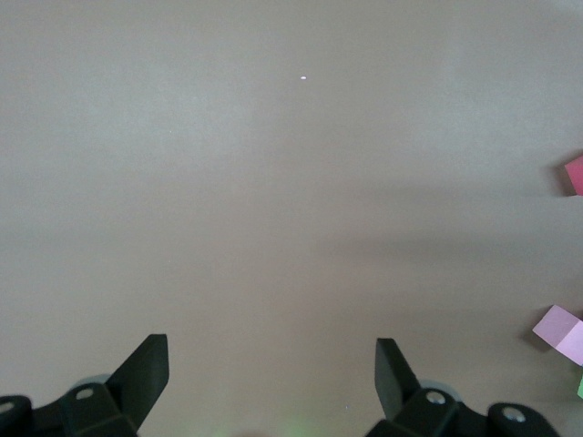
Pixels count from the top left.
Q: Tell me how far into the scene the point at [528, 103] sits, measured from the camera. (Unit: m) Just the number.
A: 0.57
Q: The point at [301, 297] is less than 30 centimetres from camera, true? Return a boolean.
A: false
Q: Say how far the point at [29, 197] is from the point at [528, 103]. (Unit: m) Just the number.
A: 0.86
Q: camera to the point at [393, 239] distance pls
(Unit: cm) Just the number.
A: 62
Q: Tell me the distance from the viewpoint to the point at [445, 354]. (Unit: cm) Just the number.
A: 66
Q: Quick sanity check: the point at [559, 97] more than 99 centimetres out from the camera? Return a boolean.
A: false
